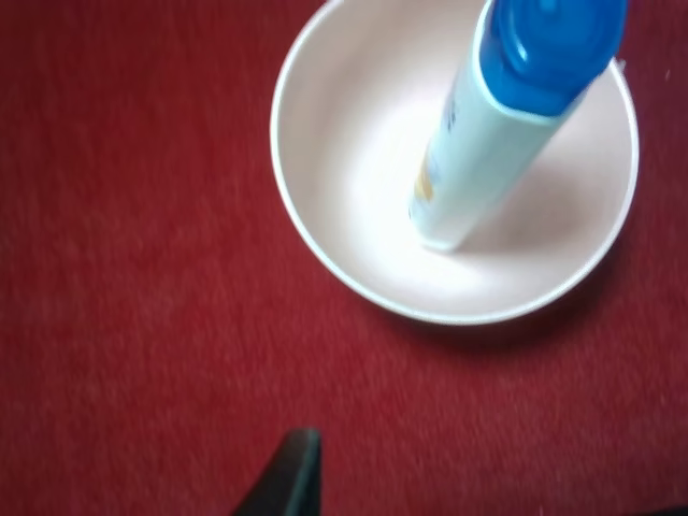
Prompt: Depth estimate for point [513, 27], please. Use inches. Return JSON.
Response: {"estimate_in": 6.2}

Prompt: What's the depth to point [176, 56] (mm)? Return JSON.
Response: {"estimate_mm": 315}

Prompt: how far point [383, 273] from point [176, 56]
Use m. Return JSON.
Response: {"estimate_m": 0.146}

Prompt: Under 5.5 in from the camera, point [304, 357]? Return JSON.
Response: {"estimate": false}

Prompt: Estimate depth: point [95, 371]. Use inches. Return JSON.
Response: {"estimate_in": 11.6}

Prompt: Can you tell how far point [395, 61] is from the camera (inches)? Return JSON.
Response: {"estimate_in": 11.8}

